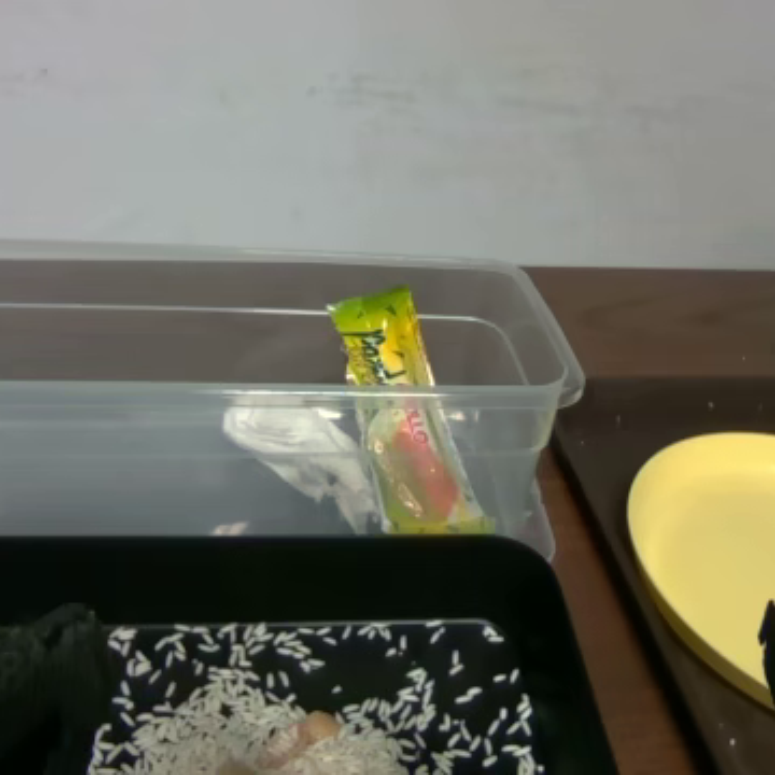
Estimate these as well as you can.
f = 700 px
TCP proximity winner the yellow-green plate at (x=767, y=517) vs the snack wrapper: the snack wrapper
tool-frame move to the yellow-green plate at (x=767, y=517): right by 176 mm / down by 149 mm / forward by 228 mm
